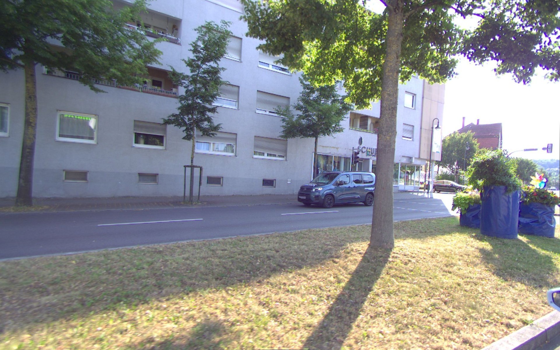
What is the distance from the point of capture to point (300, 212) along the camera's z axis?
36.4 feet

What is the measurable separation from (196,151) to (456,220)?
12.8m

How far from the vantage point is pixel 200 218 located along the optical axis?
30.7 feet

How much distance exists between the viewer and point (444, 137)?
48482 millimetres

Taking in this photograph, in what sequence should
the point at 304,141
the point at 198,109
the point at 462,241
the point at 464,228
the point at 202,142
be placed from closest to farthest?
the point at 462,241 → the point at 464,228 → the point at 198,109 → the point at 202,142 → the point at 304,141

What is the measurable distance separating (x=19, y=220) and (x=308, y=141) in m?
15.6

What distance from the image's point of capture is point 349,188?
48.5 ft

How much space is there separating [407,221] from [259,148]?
1149 centimetres

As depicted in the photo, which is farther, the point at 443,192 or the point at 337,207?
the point at 443,192

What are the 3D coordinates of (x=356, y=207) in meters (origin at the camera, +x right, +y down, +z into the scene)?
(3.54, 1.37, 13.63)

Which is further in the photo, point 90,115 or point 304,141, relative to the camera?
point 304,141

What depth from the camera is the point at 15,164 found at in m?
12.2

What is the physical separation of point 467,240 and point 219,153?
43.9 feet

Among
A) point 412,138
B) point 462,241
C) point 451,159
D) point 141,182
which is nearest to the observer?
point 462,241

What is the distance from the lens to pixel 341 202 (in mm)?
14518

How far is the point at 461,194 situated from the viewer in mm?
8466

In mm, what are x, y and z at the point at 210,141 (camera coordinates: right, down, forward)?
(-4190, -1964, 16694)

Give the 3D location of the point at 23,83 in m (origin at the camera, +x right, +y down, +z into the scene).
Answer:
(-11.02, -3.84, 12.25)

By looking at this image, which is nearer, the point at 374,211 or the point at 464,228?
the point at 374,211

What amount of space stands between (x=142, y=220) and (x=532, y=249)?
9.58 meters

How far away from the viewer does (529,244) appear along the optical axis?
19.7 ft

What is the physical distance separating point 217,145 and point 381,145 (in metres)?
13.4

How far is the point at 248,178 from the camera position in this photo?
18.0 meters
